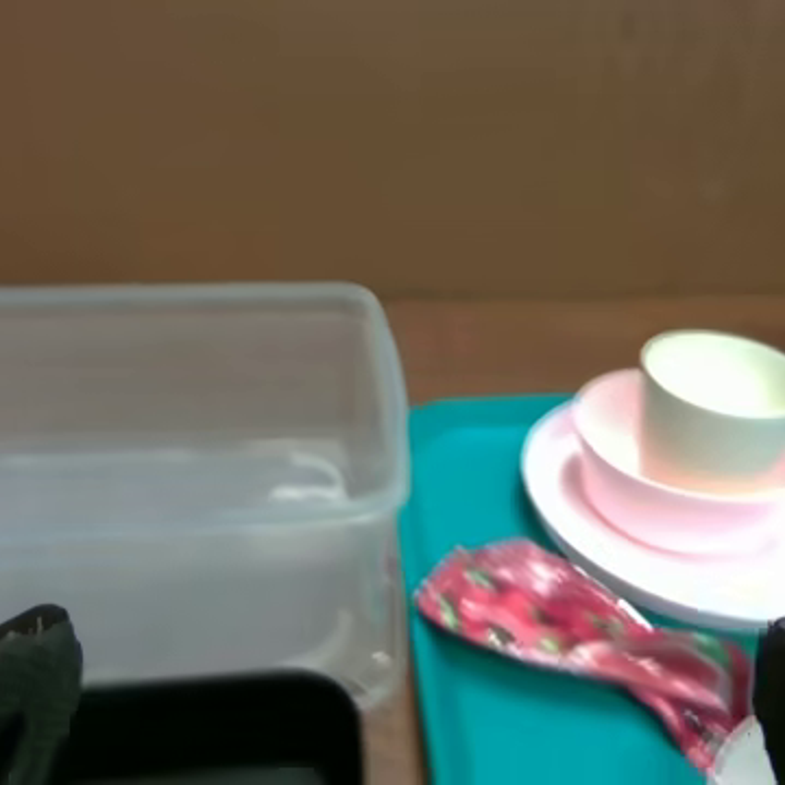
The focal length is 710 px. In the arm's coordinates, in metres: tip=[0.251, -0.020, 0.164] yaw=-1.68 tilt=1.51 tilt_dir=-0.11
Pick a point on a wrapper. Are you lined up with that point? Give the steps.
Wrapper: at (581, 622)
Spot straight below the gripper: below the image
Gap right in the image ≈ 0.073 m
Gap up in the image ≈ 0.142 m
Image right, in the arm's axes = (cos(yaw), sin(yaw)) = (cos(-1.68), sin(-1.68)) = (-0.109, -0.994)
Image up, in the arm's axes = (-sin(yaw), cos(yaw)) = (0.994, -0.109)
Move = gap right × image right + gap up × image up = 0.073 × (-0.109, -0.994) + 0.142 × (0.994, -0.109) = (0.133, -0.088) m
New position = tip + move = (0.251, -0.020) + (0.133, -0.088) = (0.384, -0.108) m
Length of the move = √(0.133² + (-0.088)²) = 0.159 m
Lined up (within 0.02 m)? 0.159 ≥ 0.02, so no
